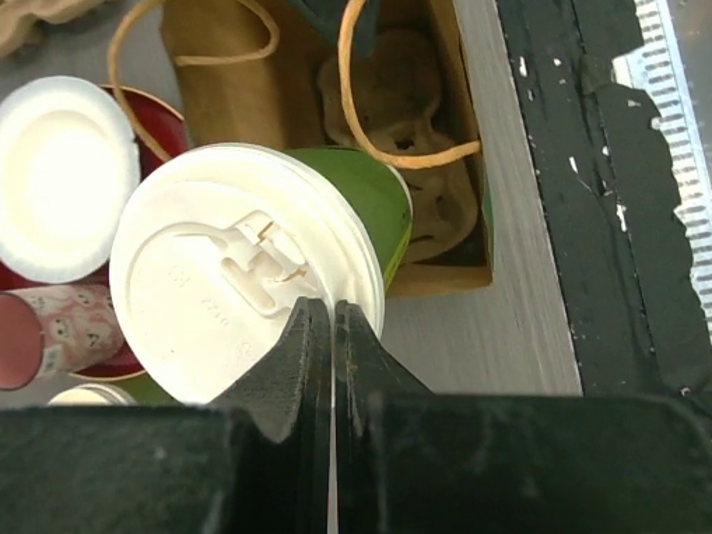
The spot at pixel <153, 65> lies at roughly 0.557 metres from the camera.
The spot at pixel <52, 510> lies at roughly 0.030 metres from the camera.
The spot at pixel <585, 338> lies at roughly 0.470 metres from the camera.
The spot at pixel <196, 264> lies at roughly 0.160 metres from the camera.
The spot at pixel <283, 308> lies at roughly 0.155 metres from the camera.
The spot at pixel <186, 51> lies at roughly 0.274 metres from the camera.
